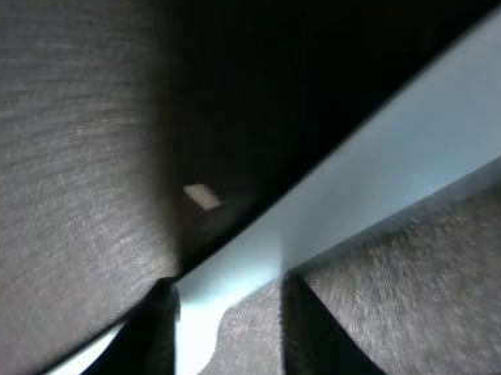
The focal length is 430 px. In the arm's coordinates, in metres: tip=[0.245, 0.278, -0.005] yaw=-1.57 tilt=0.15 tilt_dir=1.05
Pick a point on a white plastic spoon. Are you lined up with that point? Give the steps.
White plastic spoon: at (393, 171)
Spot straight below the gripper: (233, 296)
Gap right in the image ~ 0.033 m
Gap up in the image ~ 0.032 m
Image right, in the arm's axes = (cos(yaw), sin(yaw)) = (cos(-1.57), sin(-1.57)) = (0.001, -1.000)
Image up, in the arm's axes = (-sin(yaw), cos(yaw)) = (1.000, 0.001)
Move = gap right * image right + gap up * image up = 0.033 * (0.001, -1.000) + 0.032 * (1.000, 0.001) = (0.032, -0.033) m
New position = tip + move = (0.245, 0.278) + (0.032, -0.033) = (0.277, 0.245) m
Distance to move = sqrt(0.032**2 + (-0.033)**2) = 0.046 m
Lined up (within 0.02 m)? 0.046 >= 0.02, so no
